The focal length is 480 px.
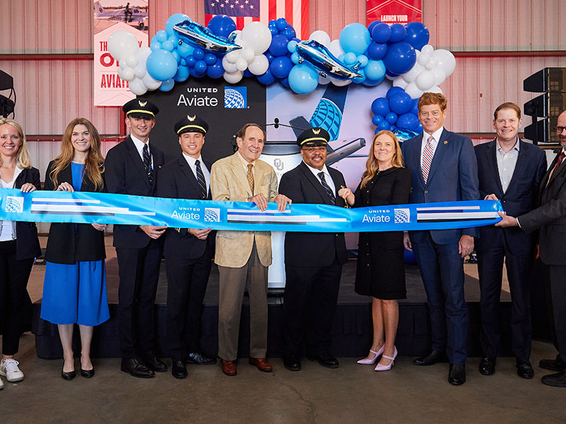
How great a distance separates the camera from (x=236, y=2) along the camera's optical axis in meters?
10.4

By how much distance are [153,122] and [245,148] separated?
626mm

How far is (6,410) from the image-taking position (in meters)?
2.57

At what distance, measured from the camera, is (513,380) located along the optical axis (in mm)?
2973

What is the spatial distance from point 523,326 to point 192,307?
6.92 ft

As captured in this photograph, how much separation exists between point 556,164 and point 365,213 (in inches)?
46.1

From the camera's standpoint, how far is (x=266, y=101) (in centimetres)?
589

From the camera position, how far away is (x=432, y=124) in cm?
298

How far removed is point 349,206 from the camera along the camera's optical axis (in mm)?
3252

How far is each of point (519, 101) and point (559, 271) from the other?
33.2ft

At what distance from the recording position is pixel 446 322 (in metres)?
3.11

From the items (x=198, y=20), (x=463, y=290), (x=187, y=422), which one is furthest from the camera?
(x=198, y=20)

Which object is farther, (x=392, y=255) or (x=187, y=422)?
(x=392, y=255)

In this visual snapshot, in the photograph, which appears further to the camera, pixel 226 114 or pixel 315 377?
pixel 226 114

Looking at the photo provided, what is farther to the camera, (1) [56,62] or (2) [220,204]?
(1) [56,62]

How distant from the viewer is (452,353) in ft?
9.76

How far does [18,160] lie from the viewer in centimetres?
293

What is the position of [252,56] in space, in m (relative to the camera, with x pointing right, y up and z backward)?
(-0.32, 1.66, -5.14)

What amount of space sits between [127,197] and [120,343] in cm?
93

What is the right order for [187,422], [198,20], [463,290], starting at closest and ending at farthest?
1. [187,422]
2. [463,290]
3. [198,20]

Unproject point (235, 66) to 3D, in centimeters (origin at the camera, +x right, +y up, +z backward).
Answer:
(-51, 155, -515)

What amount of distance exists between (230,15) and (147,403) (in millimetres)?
9456

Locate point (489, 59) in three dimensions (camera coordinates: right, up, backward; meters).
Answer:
(4.98, 3.68, -11.64)
